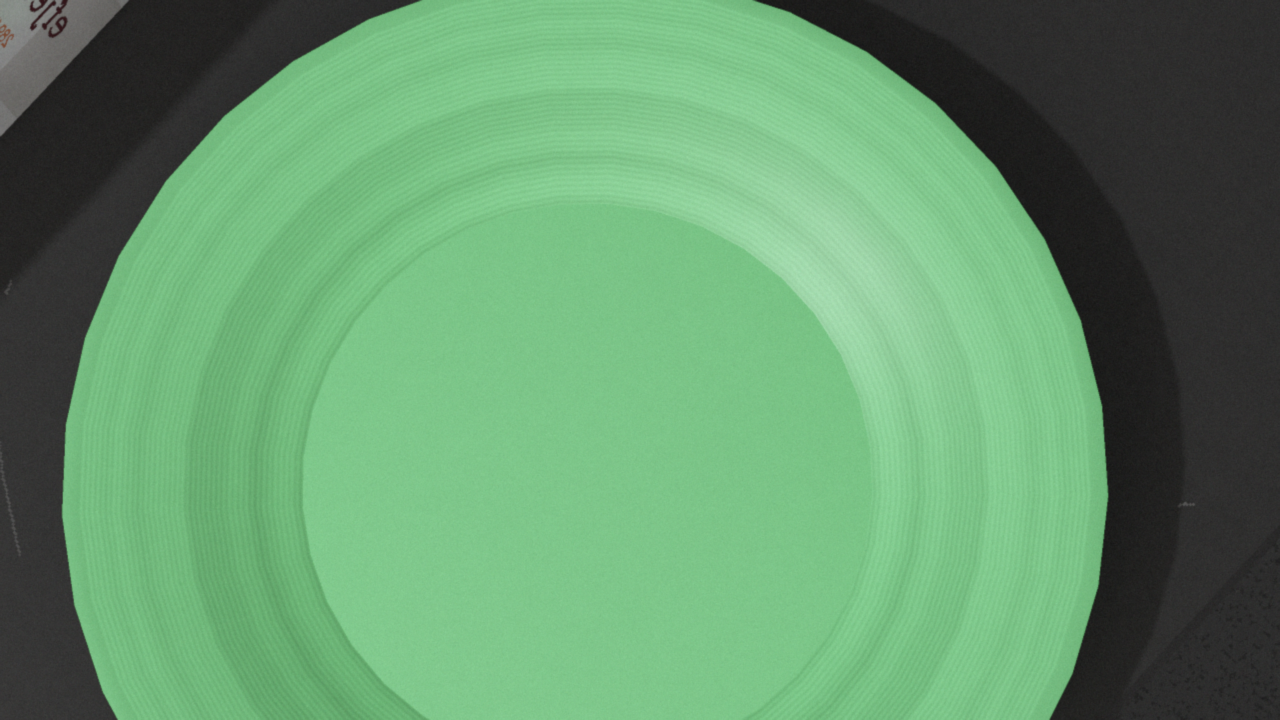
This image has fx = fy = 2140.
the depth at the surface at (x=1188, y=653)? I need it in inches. Its depth is about 45.5 inches.
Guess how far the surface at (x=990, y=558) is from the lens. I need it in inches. 15.7 inches or so.
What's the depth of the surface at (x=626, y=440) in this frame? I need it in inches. Close to 16.3 inches.
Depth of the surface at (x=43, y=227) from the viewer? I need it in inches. 16.9 inches.
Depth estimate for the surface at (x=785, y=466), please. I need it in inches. 16.3 inches.
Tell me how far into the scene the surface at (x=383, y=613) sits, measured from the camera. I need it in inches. Roughly 16.0 inches from the viewpoint.
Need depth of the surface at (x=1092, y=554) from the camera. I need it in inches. Approximately 15.4 inches.
